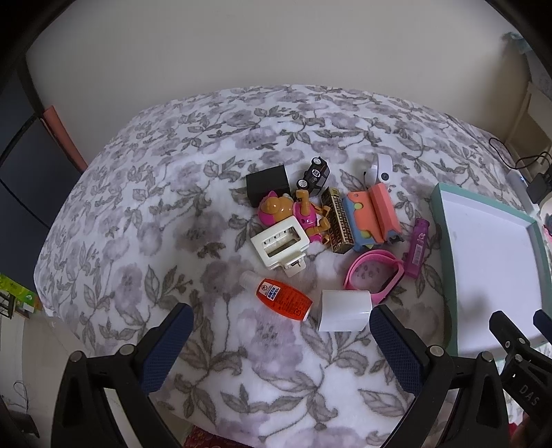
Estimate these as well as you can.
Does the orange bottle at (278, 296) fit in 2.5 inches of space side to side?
yes
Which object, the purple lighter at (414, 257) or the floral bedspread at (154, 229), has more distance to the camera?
the floral bedspread
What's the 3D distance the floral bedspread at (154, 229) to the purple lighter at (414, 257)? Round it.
33 centimeters
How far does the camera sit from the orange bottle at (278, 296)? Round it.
19 centimeters
